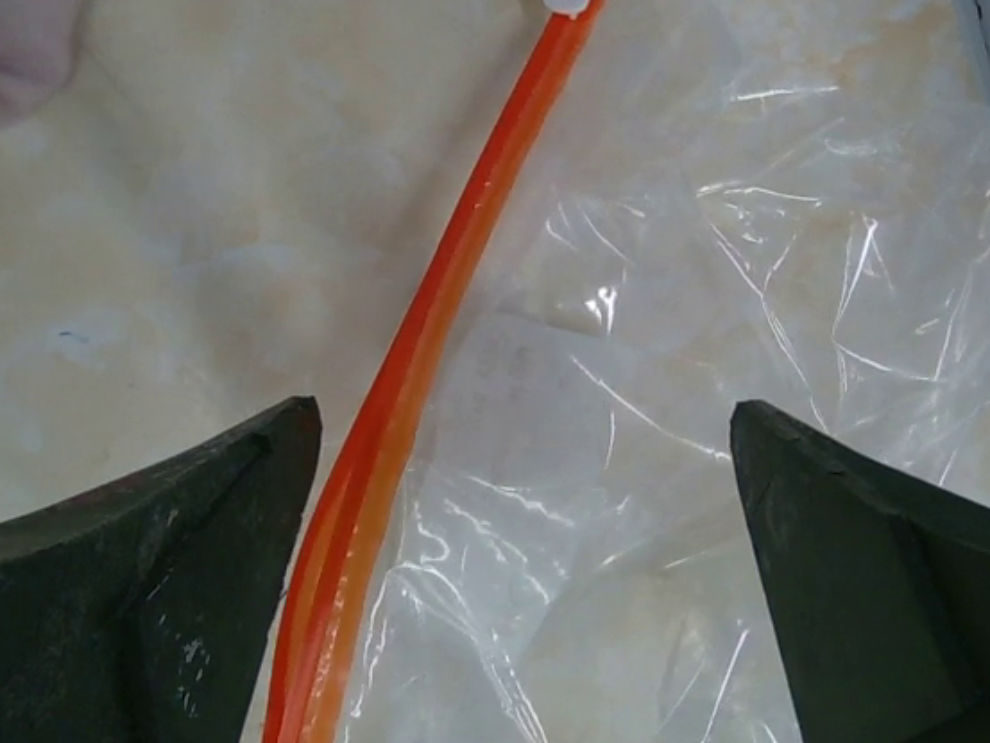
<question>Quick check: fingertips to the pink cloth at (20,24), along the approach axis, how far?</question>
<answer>73 millimetres</answer>
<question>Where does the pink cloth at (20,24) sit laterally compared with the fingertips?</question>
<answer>Left 115 millimetres</answer>
